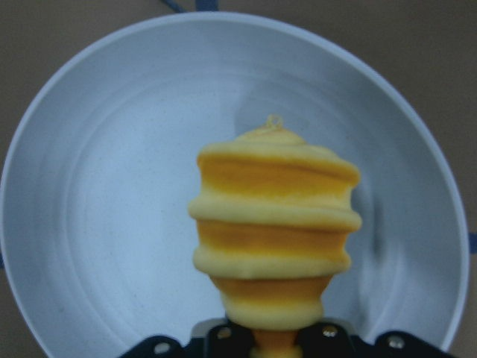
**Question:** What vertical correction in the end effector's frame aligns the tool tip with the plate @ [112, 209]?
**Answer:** Up by 40 millimetres

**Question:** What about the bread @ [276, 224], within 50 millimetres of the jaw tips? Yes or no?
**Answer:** No

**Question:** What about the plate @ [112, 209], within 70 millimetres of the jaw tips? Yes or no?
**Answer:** No

